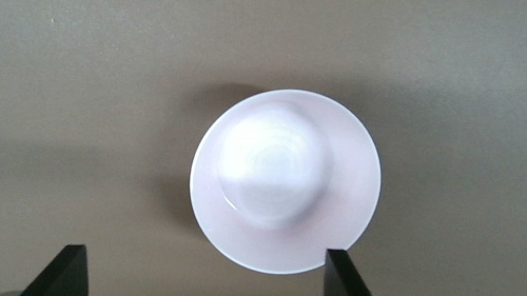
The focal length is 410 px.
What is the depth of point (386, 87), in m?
0.294
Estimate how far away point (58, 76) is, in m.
0.278
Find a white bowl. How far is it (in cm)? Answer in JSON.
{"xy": [286, 182], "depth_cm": 29.7}
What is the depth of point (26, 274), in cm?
29.8
